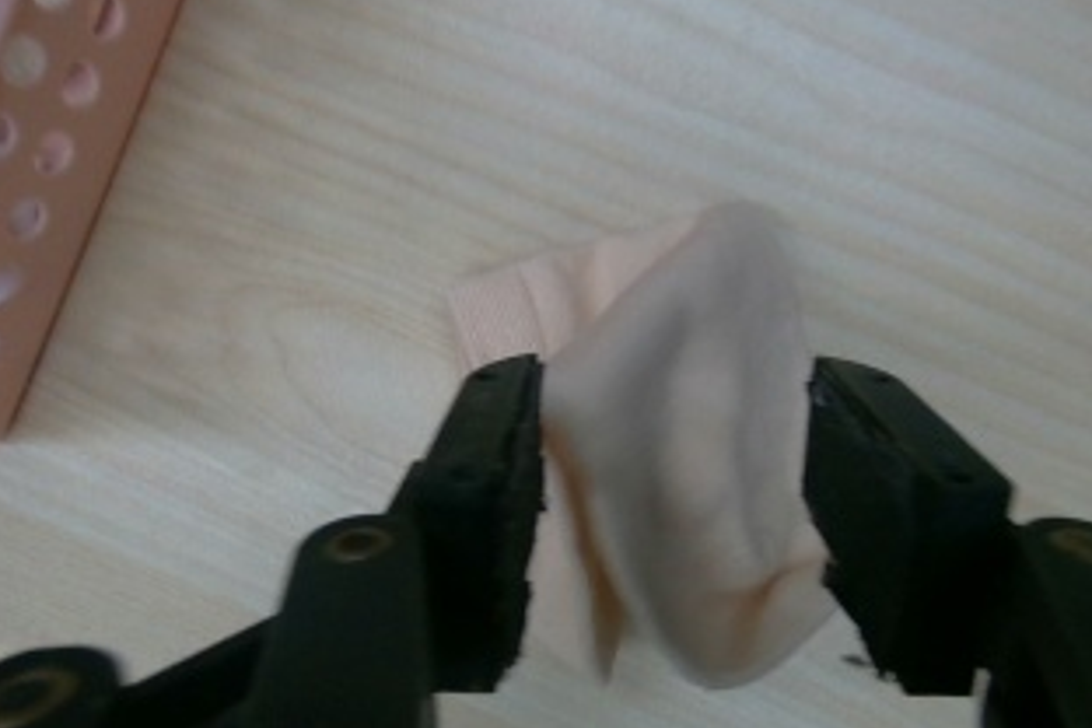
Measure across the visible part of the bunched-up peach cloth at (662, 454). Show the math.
True size ~ 10.7 cm
Edge pixels: (609, 234), (719, 687)
Apparent size = sqrt((719 - 609)**2 + (687 - 234)**2) = 466 px
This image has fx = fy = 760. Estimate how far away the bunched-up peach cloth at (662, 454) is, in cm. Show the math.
Distance = focal length * true size / apparent size = 760 * 10.7 / 466 = 17.5 cm
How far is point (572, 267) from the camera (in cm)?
17.9
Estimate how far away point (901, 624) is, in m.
0.076
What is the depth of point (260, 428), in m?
0.185
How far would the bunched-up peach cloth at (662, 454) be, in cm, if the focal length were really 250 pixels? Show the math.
Distance = focal length * true size / apparent size = 250 * 10.7 / 466 = 5.7 cm
